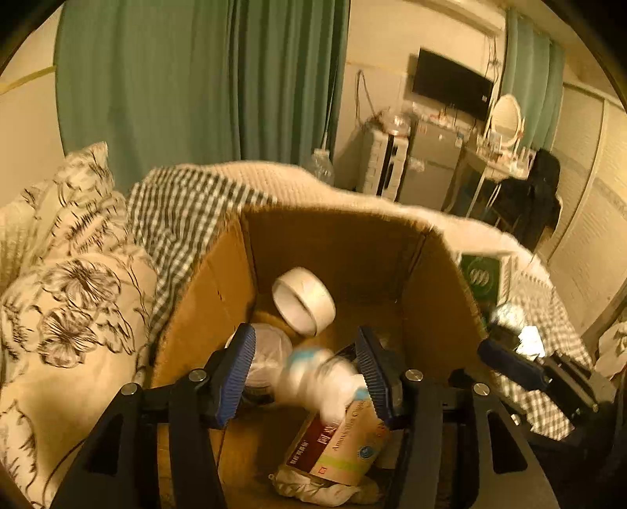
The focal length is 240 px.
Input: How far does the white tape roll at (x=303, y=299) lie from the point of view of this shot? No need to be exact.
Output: approximately 24 centimetres
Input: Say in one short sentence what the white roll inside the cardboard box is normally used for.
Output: It is tape, used for sticking or sealing things together.
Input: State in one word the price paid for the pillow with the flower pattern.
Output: Unknown
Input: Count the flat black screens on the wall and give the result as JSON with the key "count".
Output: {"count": 1}
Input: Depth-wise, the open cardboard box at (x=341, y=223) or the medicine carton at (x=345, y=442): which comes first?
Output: the medicine carton
